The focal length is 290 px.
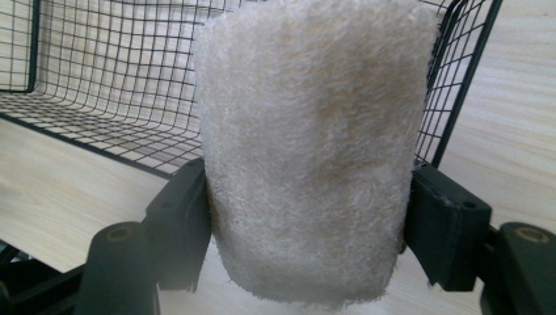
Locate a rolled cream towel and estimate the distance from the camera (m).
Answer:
[308, 151], 0.063 m

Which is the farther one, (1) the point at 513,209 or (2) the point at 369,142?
(1) the point at 513,209

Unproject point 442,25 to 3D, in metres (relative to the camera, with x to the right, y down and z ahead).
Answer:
(0.109, -0.087, 0.188)

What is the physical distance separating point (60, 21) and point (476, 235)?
1.212ft

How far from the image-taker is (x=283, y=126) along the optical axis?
61 mm

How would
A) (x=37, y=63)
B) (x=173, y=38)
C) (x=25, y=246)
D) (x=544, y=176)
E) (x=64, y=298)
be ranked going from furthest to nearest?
1. (x=25, y=246)
2. (x=37, y=63)
3. (x=173, y=38)
4. (x=544, y=176)
5. (x=64, y=298)

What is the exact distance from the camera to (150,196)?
0.904 ft

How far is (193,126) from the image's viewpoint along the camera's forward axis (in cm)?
25.2

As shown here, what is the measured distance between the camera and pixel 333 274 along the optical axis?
7.6cm

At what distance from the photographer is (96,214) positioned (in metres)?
0.299

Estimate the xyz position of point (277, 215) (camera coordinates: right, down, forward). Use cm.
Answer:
(0.0, 1.5, 7.1)

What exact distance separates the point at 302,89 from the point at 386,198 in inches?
1.34

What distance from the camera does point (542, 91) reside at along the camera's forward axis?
0.180m

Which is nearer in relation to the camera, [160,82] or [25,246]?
[160,82]

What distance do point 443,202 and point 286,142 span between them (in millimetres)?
43

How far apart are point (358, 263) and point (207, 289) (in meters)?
0.238

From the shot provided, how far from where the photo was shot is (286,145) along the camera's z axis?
2.47 inches

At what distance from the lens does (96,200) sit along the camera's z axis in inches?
11.68
